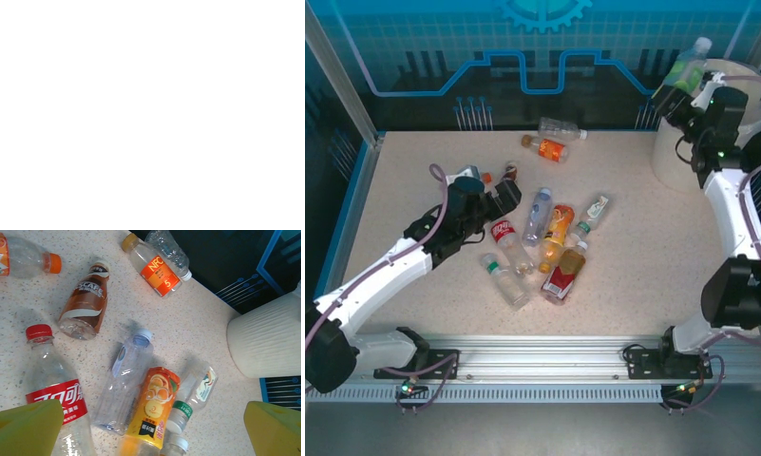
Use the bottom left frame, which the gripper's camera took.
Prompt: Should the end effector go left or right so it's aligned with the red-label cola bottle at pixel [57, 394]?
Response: left

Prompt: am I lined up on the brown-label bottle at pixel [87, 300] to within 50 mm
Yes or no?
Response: no

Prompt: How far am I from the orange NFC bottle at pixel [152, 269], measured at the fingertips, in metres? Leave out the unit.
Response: 0.36

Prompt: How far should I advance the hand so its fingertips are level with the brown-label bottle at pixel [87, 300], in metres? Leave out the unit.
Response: 0.19

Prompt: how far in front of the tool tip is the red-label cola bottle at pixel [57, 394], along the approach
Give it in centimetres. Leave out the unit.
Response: 9

